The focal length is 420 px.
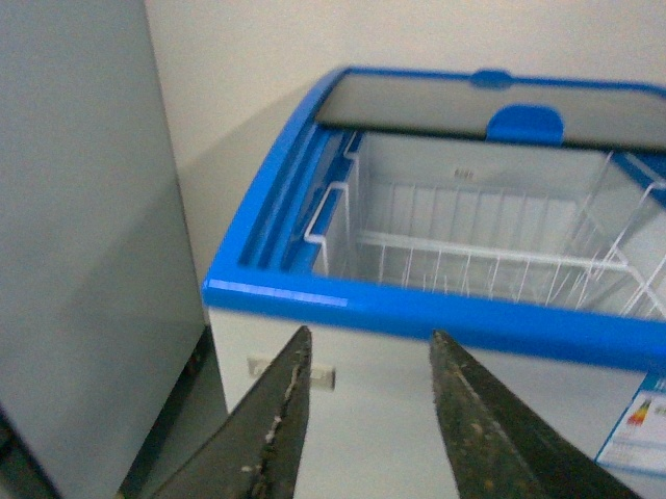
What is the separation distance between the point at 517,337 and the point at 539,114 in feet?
0.952

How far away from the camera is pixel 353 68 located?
69.2 centimetres

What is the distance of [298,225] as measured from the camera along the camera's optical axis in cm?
39.9

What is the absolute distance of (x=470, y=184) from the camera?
756 mm

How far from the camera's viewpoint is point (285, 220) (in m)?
0.381

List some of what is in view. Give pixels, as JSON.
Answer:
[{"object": "plain grey cabinet", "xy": [84, 230]}]

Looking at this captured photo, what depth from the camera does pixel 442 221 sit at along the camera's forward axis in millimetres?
803

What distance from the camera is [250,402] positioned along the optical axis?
0.072 m

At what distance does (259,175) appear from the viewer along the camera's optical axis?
0.386 m

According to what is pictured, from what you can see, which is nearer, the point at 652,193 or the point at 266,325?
the point at 266,325

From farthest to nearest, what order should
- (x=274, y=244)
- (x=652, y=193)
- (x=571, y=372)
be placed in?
(x=652, y=193), (x=274, y=244), (x=571, y=372)

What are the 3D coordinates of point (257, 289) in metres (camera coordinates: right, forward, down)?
(-0.053, 0.293, 0.024)

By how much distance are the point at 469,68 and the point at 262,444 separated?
76.1 cm

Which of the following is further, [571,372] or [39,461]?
[39,461]

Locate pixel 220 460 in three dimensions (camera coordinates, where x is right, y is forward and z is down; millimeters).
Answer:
(-16, 60, 30)

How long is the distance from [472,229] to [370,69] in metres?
0.350

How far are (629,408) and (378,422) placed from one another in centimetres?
17.8

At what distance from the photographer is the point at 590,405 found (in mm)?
288
